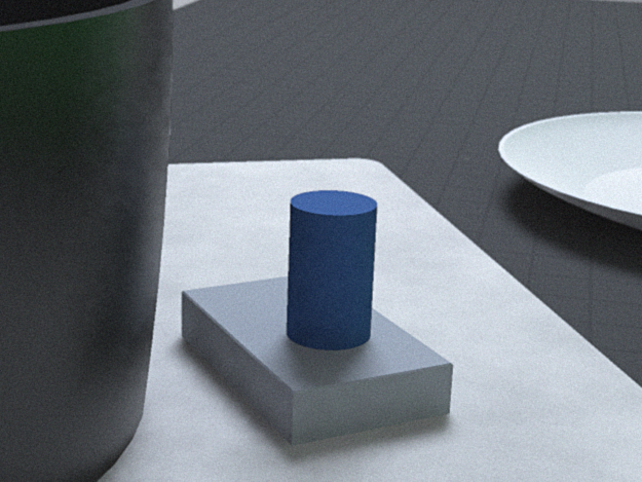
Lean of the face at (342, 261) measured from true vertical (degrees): 0
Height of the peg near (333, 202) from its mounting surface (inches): 1.6
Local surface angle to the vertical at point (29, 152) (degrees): 2
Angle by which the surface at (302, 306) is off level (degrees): 90
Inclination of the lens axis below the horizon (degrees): 18
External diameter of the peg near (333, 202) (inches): 1.0
